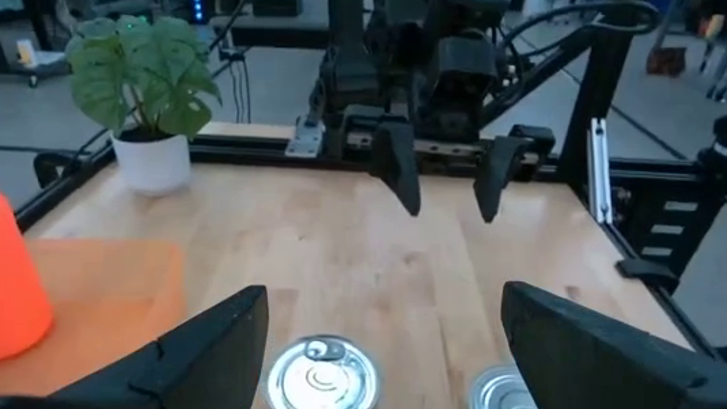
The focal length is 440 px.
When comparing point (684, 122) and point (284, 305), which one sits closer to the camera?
point (284, 305)

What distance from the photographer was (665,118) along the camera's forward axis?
343.9cm

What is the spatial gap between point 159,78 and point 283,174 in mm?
232

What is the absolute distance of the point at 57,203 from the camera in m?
0.562

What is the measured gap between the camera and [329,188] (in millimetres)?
643

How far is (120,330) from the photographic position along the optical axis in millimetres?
384

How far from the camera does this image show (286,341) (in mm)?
389

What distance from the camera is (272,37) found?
102.4 centimetres

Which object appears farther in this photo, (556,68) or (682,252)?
(682,252)

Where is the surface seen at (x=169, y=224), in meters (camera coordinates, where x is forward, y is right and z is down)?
(0.539, -0.244, 0.026)

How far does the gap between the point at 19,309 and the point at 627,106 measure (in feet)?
13.754

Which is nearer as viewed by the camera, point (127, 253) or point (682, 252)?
point (127, 253)

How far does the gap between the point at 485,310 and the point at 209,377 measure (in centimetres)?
40.3

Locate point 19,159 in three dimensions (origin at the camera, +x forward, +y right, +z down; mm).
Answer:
(2464, -2006, -262)

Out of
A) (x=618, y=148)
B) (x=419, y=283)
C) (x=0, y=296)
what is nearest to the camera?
(x=0, y=296)

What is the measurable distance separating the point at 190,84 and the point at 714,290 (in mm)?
2052

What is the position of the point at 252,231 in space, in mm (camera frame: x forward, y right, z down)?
(535, -137, 34)

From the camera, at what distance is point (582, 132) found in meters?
0.653

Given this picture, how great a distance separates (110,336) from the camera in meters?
0.379

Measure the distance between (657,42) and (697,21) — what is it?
50.6 cm

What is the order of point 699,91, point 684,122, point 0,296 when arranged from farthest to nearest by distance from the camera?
point 699,91, point 684,122, point 0,296

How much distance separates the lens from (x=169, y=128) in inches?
19.84

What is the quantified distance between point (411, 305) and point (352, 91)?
316 mm
